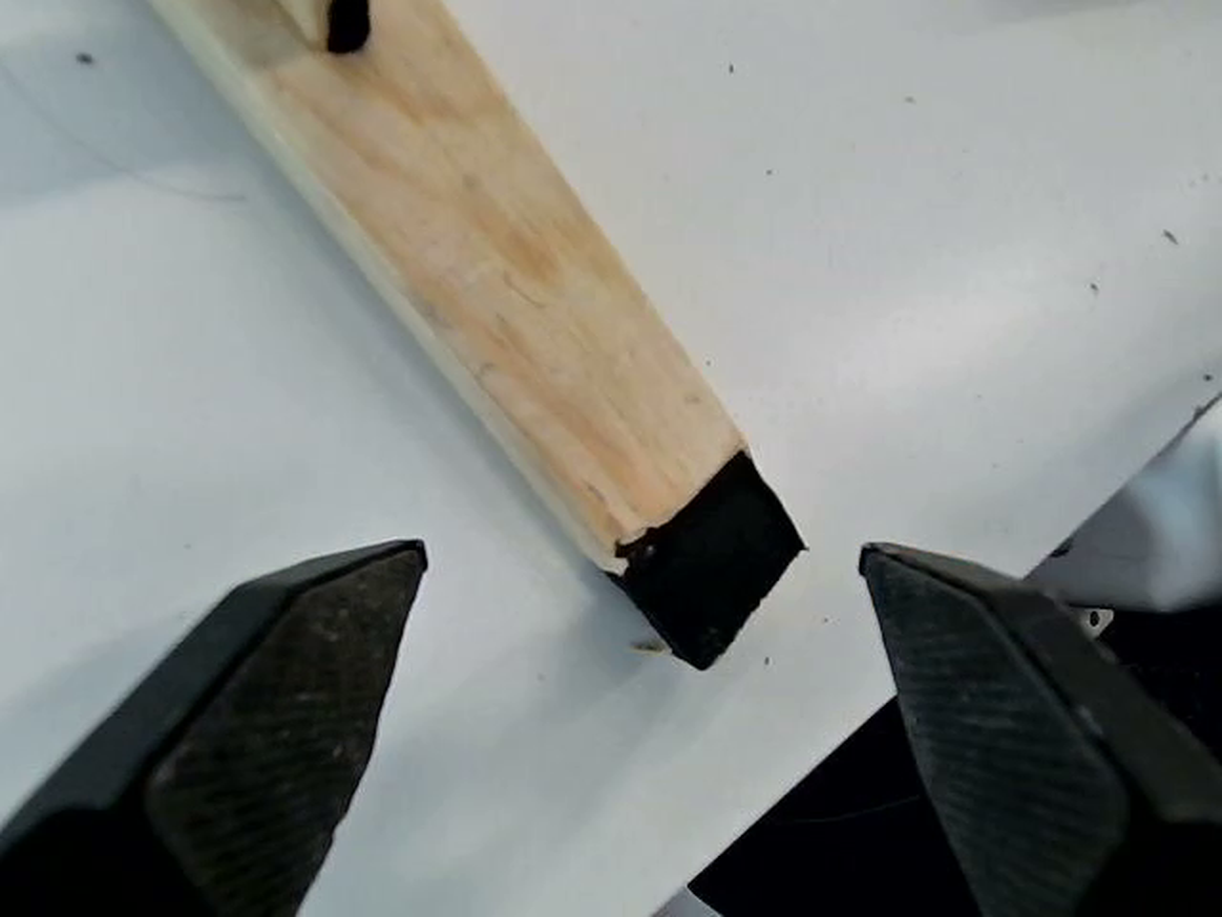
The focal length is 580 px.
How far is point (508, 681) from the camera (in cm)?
11.5
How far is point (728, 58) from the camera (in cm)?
14.5
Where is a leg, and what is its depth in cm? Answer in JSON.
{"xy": [478, 287], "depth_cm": 10.6}
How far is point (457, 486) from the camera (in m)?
0.114
